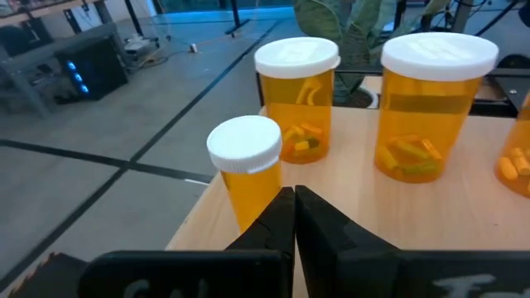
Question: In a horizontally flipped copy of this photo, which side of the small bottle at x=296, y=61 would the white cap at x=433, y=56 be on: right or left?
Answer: left

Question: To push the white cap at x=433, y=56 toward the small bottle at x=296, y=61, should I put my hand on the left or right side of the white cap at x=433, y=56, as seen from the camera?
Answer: right

